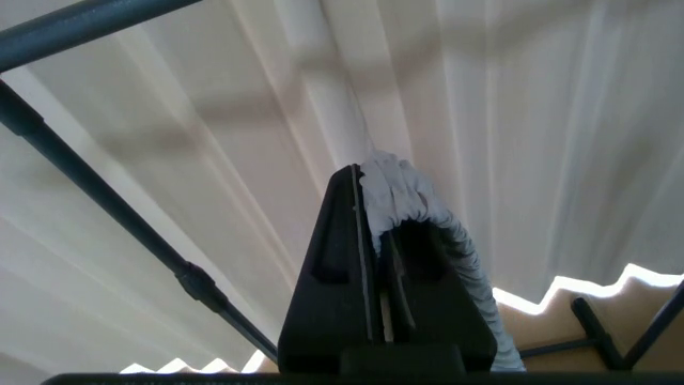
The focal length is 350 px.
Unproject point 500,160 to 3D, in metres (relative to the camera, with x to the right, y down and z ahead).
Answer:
(0.333, -0.064, 0.711)

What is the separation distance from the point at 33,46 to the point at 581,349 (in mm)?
1299

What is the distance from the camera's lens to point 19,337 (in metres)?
0.998

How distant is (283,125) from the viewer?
1.999ft

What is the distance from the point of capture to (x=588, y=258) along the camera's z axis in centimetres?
97.2

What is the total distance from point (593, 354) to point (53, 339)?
1.544m

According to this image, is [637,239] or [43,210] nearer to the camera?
[43,210]

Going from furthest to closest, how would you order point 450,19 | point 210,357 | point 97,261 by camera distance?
point 210,357, point 97,261, point 450,19

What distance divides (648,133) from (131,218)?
2.971 feet

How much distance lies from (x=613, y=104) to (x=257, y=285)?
86.4 centimetres

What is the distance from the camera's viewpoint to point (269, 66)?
534mm

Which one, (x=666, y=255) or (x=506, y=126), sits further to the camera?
(x=666, y=255)

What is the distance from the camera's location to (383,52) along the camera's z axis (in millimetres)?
547

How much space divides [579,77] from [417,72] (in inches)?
10.89

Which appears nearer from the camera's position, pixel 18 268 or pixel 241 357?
pixel 18 268

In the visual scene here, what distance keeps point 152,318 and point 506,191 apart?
0.957 meters

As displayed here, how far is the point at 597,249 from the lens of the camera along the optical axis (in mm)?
944

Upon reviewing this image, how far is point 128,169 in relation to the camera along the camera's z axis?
1.940 ft

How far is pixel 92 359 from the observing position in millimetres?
1132

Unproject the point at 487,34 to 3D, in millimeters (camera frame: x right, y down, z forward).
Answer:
(231, -244, 535)

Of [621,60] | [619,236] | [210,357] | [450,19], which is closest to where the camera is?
[450,19]

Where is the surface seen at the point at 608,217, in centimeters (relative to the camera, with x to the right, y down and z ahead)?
(67.2, 6.3, 85.6)

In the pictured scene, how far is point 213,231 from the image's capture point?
741mm
